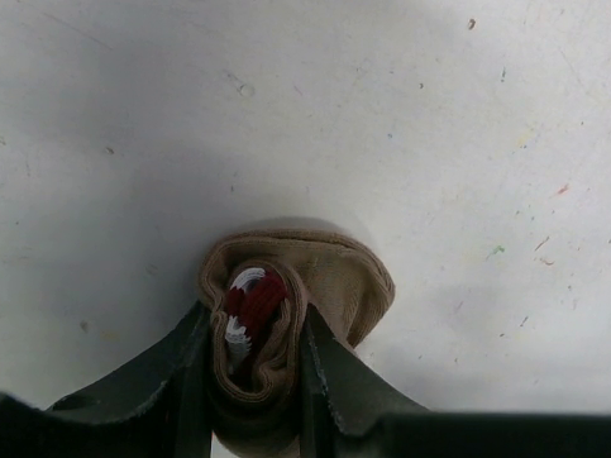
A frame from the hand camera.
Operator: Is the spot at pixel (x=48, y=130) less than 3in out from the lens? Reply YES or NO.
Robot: NO
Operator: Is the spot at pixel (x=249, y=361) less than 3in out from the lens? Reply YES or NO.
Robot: NO
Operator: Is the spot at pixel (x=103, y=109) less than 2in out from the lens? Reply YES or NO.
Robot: NO
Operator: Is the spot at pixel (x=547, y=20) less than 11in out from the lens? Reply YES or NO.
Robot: YES
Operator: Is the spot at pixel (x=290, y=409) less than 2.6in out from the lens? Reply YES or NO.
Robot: NO
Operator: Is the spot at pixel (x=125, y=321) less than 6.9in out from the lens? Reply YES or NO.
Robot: YES
